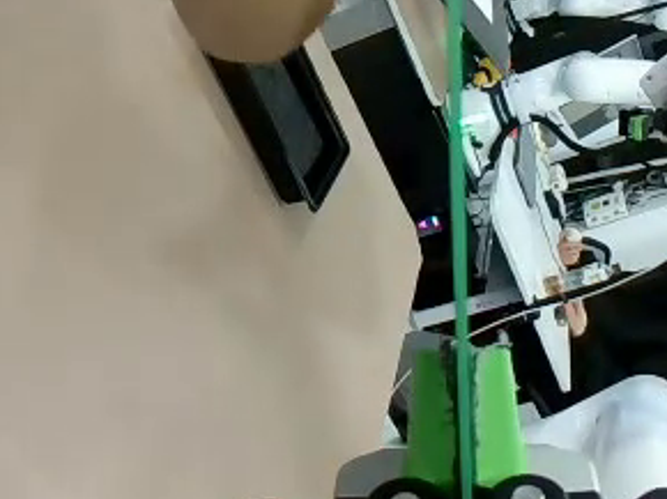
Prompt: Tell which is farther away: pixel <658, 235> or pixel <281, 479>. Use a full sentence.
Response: Between pixel <658, 235> and pixel <281, 479>, the greater distance from the camera belongs to pixel <658, 235>.

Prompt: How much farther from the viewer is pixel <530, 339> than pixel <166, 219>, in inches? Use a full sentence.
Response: Subtracting the depth of pixel <166, 219> from that of pixel <530, 339> gives 69.0 inches.

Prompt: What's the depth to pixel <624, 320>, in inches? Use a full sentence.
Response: The range from the camera to pixel <624, 320> is 104.9 inches.

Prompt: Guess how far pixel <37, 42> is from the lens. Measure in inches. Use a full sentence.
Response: Along the camera's viewing axis, pixel <37, 42> is 18.7 inches out.

